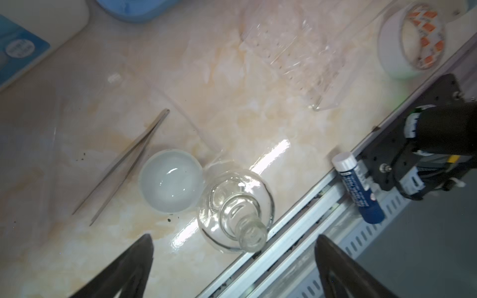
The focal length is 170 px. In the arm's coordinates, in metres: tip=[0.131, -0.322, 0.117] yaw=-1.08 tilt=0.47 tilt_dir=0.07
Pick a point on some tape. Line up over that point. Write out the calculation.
Tape: pixel (418, 14)
Where the gripper would land: (211, 190)
Gap right in the picture ≈ 0.293 m
Gap up in the picture ≈ 0.223 m
Picture right, in the arm's axes = (cos(yaw), sin(yaw)) = (cos(-1.08), sin(-1.08)) = (0.471, -0.882)
Picture up, in the arm's axes = (-sin(yaw), cos(yaw)) = (0.882, 0.471)
Move = gap right · picture right + gap up · picture up = 0.293 · (0.471, -0.882) + 0.223 · (0.882, 0.471) = (0.335, -0.153) m
New position = tip + move = (0.131, -0.322) + (0.335, -0.153) = (0.466, -0.475) m
Length of the move = √(0.335² + (-0.153)²) = 0.368 m
Already lined up (within 0.02 m)? 0.368 ≥ 0.02, so no
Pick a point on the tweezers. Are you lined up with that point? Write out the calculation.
Tweezers: pixel (146, 135)
Where the gripper would land: (211, 190)
Gap right in the picture ≈ -0.071 m
Gap up in the picture ≈ 0.061 m
Picture right, in the arm's axes = (cos(yaw), sin(yaw)) = (cos(-1.08), sin(-1.08)) = (0.471, -0.882)
Picture up, in the arm's axes = (-sin(yaw), cos(yaw)) = (0.882, 0.471)
Move = gap right · picture right + gap up · picture up = -0.071 · (0.471, -0.882) + 0.061 · (0.882, 0.471) = (0.020, 0.091) m
New position = tip + move = (0.131, -0.322) + (0.020, 0.091) = (0.151, -0.231) m
Length of the move = √(0.020² + 0.091²) = 0.093 m
Lined up (within 0.02 m)? 0.093 ≥ 0.02, so no
